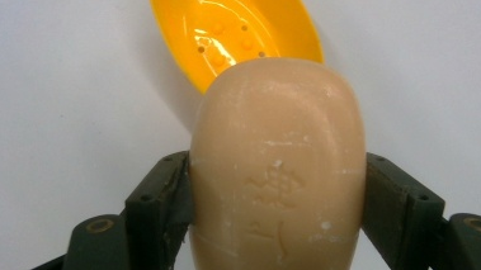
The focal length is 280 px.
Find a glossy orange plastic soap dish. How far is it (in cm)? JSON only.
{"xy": [236, 37], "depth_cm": 17.4}
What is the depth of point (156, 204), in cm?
6.5
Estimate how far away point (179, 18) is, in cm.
16.2
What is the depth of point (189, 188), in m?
0.084
